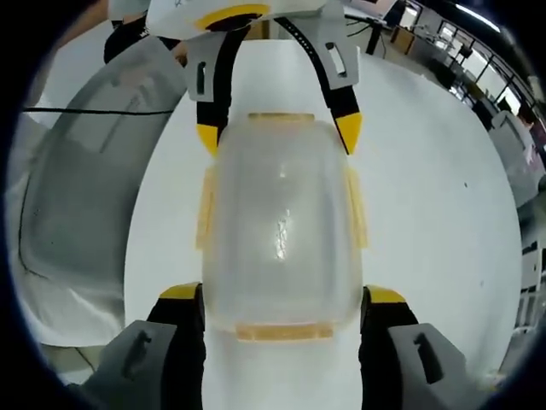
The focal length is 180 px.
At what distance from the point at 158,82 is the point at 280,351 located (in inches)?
18.19

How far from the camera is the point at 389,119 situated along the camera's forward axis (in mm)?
260

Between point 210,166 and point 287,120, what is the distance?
0.12 meters

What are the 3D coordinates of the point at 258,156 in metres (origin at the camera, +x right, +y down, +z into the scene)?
(-0.016, -0.038, 0.131)

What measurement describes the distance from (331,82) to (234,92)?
0.24 m

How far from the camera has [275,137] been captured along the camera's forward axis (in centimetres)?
13.7

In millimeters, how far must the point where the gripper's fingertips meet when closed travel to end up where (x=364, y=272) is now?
96

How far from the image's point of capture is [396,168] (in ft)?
0.73

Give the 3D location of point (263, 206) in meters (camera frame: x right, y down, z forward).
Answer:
(-0.011, -0.001, 0.119)

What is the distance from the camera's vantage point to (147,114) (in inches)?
8.92

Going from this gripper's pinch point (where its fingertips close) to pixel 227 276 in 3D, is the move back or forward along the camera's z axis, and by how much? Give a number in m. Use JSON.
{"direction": "back", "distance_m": 0.021}

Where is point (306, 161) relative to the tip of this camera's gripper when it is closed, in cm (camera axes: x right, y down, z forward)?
(0.9, -9.1, 0.5)

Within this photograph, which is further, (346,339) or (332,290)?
(346,339)

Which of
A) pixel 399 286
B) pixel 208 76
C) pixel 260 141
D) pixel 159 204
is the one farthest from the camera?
pixel 159 204

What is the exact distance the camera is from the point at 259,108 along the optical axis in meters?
0.25

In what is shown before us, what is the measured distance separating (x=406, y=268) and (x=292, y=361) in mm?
172

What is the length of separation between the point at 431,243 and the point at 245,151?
0.26m

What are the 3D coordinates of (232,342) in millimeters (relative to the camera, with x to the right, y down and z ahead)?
(-49, 142, 146)

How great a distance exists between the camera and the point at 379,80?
1.031 ft

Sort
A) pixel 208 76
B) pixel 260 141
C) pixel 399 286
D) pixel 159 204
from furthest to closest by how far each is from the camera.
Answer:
1. pixel 159 204
2. pixel 399 286
3. pixel 260 141
4. pixel 208 76

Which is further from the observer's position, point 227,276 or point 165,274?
point 165,274

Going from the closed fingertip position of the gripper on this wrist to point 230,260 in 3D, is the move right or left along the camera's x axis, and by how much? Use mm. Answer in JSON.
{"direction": "left", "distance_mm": 42}

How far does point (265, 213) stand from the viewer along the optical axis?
118 millimetres

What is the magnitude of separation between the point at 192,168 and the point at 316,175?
0.17m

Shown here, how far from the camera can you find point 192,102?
0.863 feet

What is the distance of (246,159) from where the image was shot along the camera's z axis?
0.13 metres

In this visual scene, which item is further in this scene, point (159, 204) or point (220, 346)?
point (159, 204)
